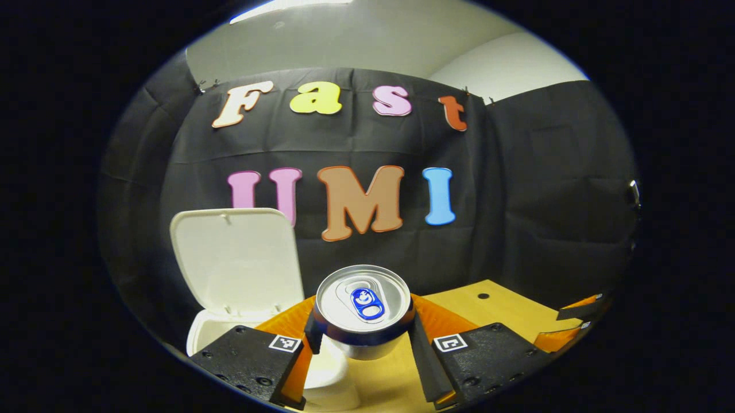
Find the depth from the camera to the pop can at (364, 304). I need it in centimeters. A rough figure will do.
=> 10 cm
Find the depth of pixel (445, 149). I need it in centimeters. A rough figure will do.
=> 73 cm
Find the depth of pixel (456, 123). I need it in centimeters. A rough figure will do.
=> 73 cm
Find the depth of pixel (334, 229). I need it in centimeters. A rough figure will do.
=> 64 cm
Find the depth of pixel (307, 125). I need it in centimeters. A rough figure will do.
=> 61 cm
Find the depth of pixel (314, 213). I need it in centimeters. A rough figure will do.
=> 63 cm
